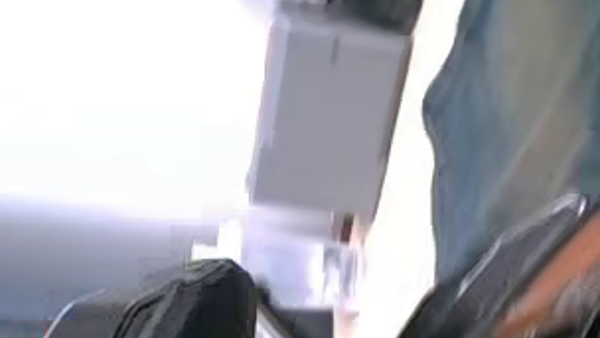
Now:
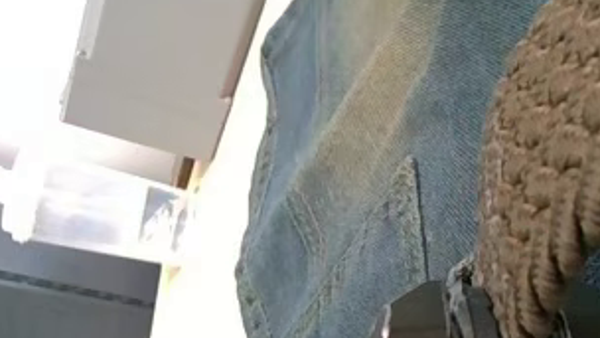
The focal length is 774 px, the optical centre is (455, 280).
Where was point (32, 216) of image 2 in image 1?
hidden
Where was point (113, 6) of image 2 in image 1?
[285, 102]
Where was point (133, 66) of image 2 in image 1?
[304, 147]
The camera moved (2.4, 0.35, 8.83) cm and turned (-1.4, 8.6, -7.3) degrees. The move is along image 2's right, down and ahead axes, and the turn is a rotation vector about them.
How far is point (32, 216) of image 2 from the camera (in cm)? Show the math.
Match in image 1: hidden, so can't triangulate
Depth by eye ≈ 62.0 cm
